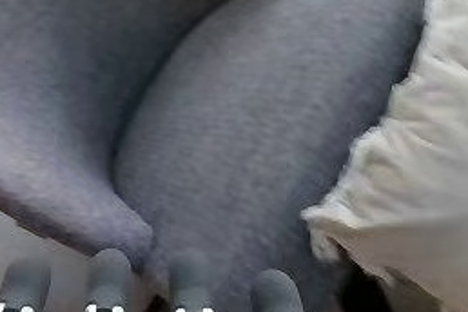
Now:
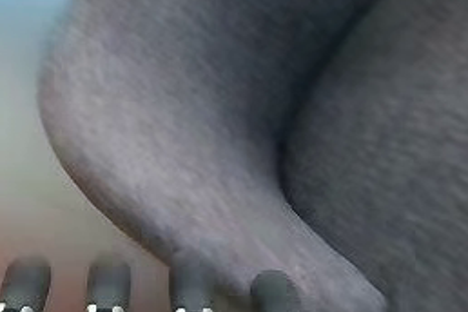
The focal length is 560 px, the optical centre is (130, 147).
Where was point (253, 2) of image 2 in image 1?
[89, 47]
